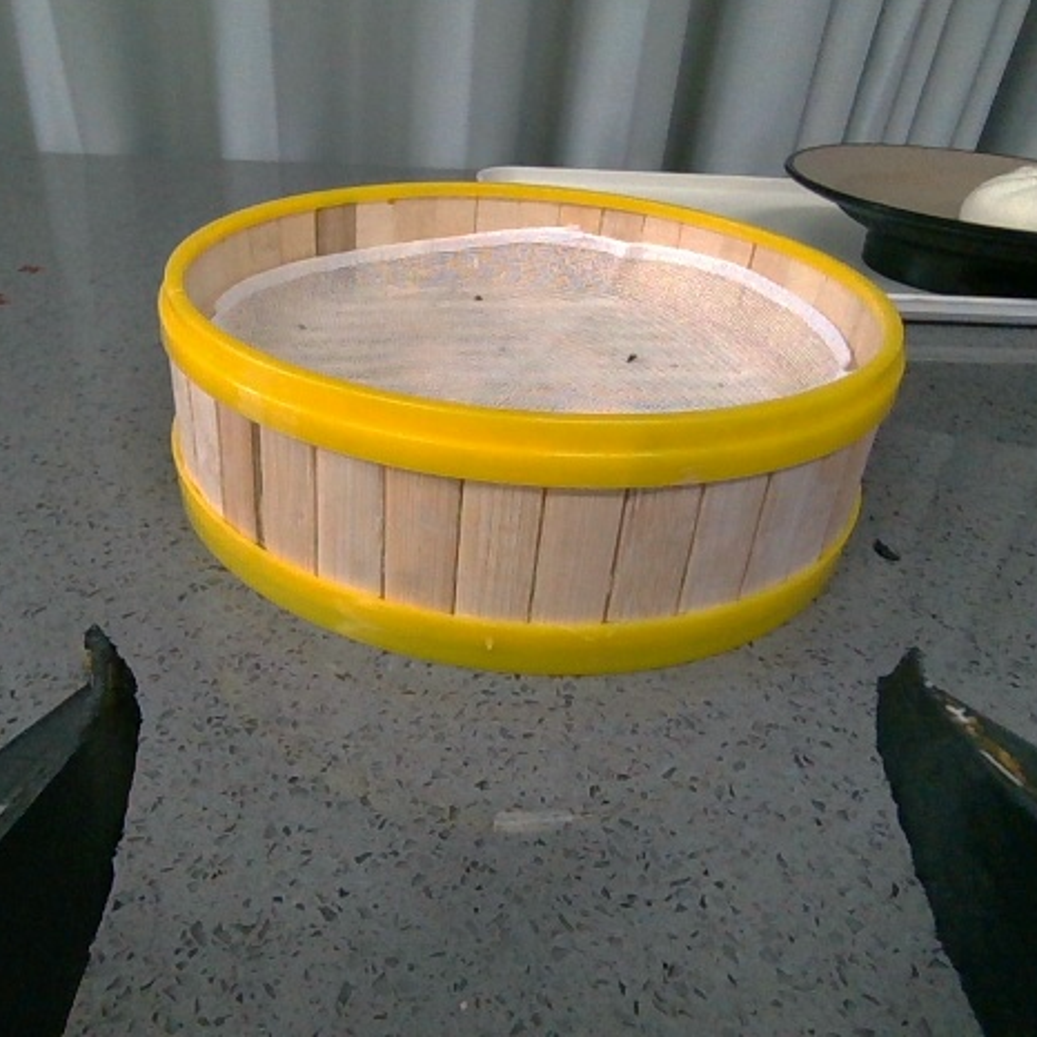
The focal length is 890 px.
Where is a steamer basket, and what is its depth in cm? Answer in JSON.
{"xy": [488, 537], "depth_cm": 19.6}
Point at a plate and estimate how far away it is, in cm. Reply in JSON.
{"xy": [978, 268], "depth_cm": 44.7}
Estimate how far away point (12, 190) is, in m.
0.598
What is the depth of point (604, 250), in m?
0.361
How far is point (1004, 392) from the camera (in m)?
0.376
